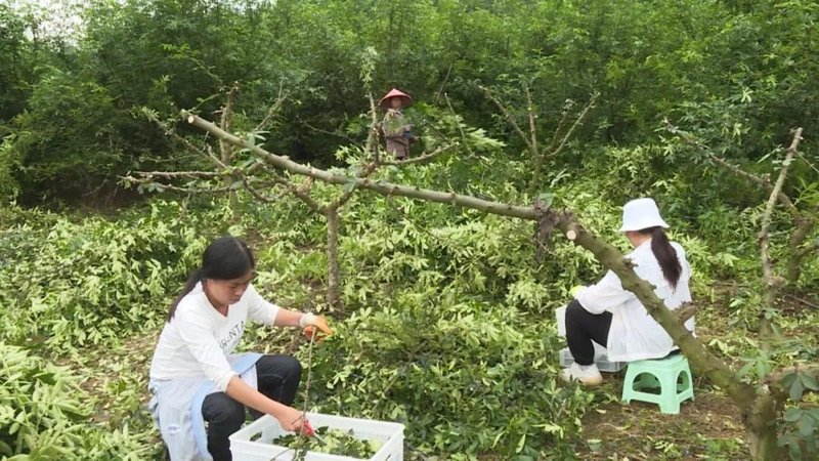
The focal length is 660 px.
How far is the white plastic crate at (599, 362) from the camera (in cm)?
342.8
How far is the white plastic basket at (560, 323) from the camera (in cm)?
350.8
